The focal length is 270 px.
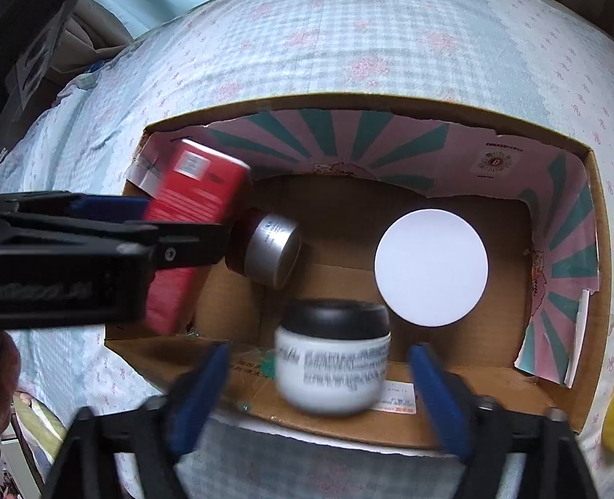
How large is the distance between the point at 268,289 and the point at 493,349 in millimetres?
184

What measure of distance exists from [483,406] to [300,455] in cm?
18.3

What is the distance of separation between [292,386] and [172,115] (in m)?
0.365

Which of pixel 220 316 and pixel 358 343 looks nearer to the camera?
pixel 358 343

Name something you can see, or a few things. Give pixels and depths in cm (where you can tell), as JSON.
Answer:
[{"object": "silver-capped jar", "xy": [273, 250], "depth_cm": 16.4}, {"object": "open cardboard box", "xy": [591, 283]}, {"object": "white lid", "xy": [432, 267], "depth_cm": 13.7}, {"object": "red carton", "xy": [193, 194], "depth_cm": 14.1}, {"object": "black lid", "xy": [336, 320]}]

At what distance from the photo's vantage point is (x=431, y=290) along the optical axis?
136mm

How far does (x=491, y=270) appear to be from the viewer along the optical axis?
0.168 m

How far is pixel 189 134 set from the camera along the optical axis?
17.3 centimetres

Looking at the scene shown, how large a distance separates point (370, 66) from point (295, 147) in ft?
0.499

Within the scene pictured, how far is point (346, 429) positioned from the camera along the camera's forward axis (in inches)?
3.90

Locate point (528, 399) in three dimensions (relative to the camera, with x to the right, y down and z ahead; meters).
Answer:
(0.125, 0.081, 0.096)

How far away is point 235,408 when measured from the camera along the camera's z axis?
114mm

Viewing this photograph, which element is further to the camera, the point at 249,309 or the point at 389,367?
the point at 249,309

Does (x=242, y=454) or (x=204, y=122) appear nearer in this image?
(x=204, y=122)

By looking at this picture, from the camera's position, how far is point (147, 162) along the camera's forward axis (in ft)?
0.576

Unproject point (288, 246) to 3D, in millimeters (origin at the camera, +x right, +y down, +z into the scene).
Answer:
(-11, -2, 167)

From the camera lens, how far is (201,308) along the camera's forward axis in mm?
230

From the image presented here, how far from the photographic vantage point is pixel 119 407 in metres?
0.253
